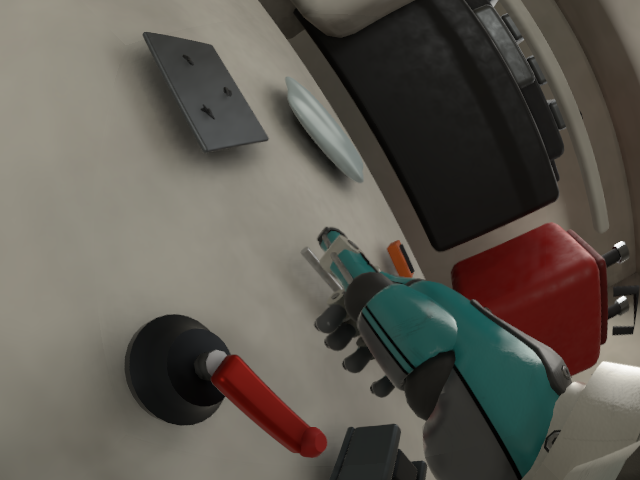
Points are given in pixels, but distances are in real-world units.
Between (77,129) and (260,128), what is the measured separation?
231mm

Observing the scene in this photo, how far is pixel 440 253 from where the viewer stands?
8.148 feet

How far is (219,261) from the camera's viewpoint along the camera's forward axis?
260 mm

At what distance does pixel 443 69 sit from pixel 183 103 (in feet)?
3.823

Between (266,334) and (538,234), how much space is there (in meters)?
1.602

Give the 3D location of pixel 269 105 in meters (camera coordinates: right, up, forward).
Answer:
(-0.092, 0.245, 0.480)

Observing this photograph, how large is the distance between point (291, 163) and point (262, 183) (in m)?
0.108

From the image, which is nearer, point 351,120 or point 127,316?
point 127,316

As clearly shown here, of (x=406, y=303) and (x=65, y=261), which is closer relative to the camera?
(x=406, y=303)

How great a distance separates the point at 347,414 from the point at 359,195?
0.502 meters

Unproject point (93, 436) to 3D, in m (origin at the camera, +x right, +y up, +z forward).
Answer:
(-0.137, -0.119, 0.106)

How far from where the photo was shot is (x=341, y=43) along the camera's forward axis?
1091mm

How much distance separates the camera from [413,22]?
0.952m

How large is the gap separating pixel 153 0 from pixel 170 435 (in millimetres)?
565

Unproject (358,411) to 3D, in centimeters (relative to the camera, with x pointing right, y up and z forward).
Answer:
(5.2, -23.2, 33.9)

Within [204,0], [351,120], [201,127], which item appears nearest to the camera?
[201,127]

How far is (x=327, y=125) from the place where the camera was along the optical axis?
520mm

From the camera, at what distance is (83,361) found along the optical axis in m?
0.125

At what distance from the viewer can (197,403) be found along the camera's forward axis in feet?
0.404

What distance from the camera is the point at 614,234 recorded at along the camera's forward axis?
1.746m

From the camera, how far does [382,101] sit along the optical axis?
1.146 m

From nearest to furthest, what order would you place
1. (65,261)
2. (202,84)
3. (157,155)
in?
(65,261)
(157,155)
(202,84)
